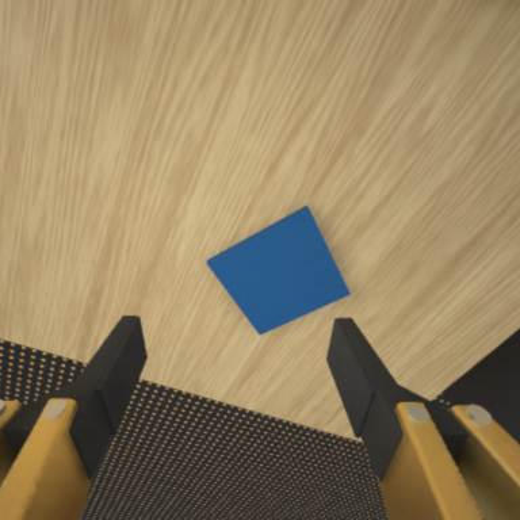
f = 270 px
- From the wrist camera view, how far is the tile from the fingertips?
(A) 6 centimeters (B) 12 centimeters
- B
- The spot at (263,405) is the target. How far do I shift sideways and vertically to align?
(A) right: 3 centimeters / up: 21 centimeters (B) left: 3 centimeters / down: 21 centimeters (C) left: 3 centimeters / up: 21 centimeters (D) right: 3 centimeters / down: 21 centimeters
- D
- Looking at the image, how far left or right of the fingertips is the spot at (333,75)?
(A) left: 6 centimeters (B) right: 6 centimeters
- B
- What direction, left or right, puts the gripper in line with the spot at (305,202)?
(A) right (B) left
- A
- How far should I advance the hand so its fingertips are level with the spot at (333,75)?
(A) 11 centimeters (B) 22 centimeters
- A
